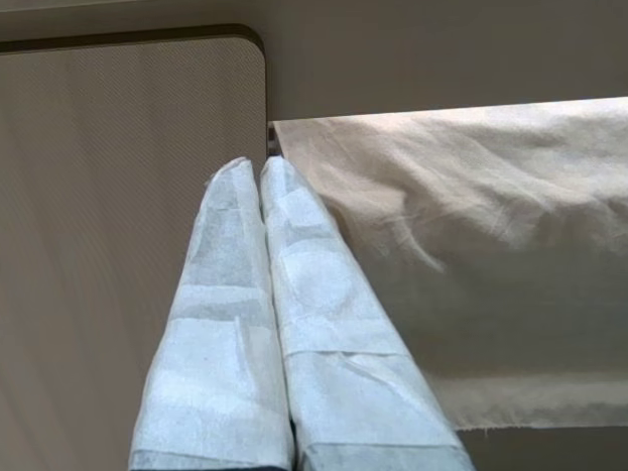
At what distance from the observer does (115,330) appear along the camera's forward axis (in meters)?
0.528

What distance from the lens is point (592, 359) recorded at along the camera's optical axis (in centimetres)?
75.6

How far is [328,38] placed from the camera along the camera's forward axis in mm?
384

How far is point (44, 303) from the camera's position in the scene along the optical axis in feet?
1.610

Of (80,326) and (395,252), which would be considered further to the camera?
(395,252)

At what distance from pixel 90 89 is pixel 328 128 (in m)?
0.371

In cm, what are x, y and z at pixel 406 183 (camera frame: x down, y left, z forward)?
(-5.4, -9.1, 69.0)

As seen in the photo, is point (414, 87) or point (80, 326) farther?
point (80, 326)

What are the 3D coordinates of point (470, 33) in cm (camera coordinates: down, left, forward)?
(-11.7, -8.8, 39.5)

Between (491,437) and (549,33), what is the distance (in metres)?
0.483

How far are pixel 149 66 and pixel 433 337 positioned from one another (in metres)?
0.473

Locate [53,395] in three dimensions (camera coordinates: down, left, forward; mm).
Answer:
(150, 241, 585)

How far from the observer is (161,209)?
0.440 meters

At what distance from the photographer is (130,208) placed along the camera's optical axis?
1.423 feet

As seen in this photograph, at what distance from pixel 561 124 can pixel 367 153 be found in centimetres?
20.5

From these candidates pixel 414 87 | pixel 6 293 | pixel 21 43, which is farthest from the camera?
pixel 6 293

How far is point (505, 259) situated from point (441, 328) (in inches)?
3.80

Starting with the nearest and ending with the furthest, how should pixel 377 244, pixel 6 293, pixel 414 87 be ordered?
pixel 414 87, pixel 6 293, pixel 377 244

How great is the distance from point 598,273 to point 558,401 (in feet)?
0.457

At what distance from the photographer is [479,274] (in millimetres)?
713

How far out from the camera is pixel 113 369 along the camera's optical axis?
0.565m

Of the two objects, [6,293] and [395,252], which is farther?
[395,252]

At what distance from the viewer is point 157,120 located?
388 mm
